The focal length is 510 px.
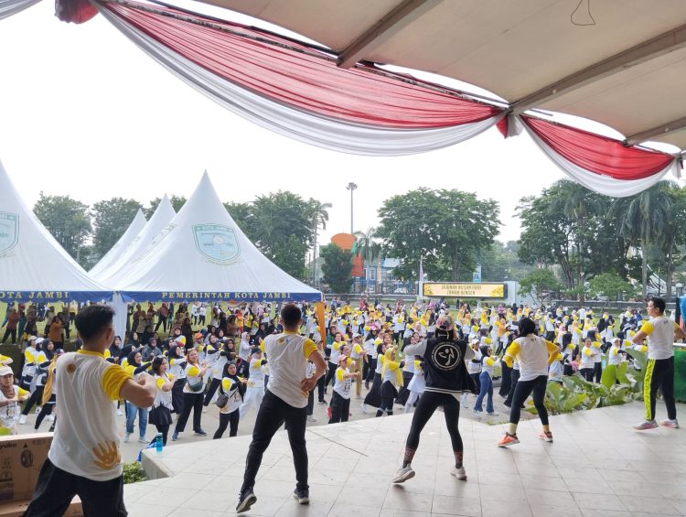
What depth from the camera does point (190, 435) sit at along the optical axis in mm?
8398

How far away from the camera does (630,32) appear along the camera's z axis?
3.29m

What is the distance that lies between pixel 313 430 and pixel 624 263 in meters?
38.3

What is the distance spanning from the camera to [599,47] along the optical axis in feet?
11.3

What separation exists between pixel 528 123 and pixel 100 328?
380 cm

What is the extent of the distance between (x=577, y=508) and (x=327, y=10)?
361 cm

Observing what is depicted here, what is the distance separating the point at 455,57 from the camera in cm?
358

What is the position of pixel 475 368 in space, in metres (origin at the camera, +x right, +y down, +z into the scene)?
(2.71, 2.25, 10.55)

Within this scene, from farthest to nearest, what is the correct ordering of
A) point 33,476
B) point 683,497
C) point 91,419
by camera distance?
point 683,497 → point 33,476 → point 91,419

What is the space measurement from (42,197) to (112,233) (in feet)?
37.6

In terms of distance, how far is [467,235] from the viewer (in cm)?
4122

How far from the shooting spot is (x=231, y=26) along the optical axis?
3113 mm

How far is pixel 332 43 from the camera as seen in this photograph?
132 inches

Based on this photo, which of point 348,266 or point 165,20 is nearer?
point 165,20

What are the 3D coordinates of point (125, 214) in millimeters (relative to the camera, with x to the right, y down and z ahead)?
(-24721, -4996, 58531)

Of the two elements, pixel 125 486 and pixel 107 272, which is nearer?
pixel 125 486

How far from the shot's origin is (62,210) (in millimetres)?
60656

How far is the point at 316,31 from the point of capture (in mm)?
3230

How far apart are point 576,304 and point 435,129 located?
37.6 meters

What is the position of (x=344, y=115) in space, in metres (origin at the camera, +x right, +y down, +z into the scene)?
(0.01, -1.03, 3.72)

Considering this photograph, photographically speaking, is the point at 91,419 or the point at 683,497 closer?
the point at 91,419

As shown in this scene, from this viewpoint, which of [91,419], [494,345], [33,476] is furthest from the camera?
[494,345]

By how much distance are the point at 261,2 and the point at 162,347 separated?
1166 cm
